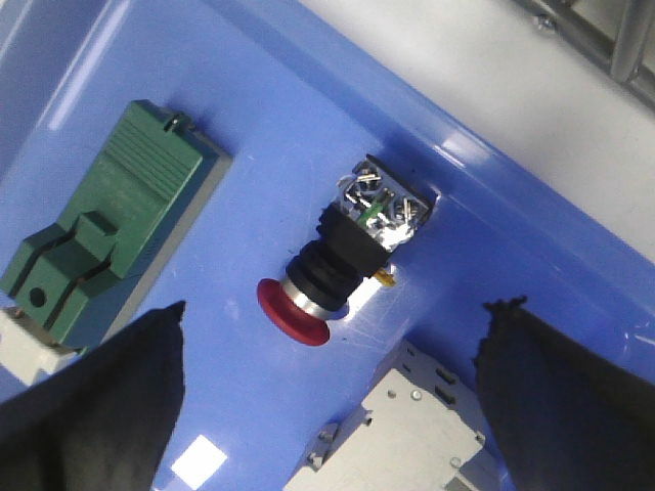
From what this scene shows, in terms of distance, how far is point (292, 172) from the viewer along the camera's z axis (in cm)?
23.4

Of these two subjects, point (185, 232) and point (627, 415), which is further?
point (185, 232)

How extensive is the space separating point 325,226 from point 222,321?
0.270 ft

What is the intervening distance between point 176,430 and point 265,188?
134mm

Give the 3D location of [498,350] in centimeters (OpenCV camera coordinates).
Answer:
(3.7, 2.8, 11.0)

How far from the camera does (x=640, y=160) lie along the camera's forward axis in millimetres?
200

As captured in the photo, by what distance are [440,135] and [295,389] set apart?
13.8cm

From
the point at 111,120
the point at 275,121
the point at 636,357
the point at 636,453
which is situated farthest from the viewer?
the point at 111,120

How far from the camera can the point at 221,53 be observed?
237mm

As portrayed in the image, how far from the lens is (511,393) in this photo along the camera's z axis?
103 millimetres

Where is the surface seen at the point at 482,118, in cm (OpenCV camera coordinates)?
(6.6, -4.4, 21.4)

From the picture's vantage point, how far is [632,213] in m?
0.202

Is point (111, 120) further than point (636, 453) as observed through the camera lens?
Yes

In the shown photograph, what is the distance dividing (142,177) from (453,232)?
0.450ft

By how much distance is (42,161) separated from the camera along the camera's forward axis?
0.266 m

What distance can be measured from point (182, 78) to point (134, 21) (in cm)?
3.8

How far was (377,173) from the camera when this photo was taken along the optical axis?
198 millimetres

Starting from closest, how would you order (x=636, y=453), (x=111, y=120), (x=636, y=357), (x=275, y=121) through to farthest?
(x=636, y=453) → (x=636, y=357) → (x=275, y=121) → (x=111, y=120)

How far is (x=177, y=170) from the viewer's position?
0.216m

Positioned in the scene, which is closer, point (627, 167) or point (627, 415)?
point (627, 415)

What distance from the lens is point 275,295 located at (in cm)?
21.1

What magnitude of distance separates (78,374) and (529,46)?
200 millimetres

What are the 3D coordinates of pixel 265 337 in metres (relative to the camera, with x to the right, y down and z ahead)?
(-0.031, 0.056, 0.244)
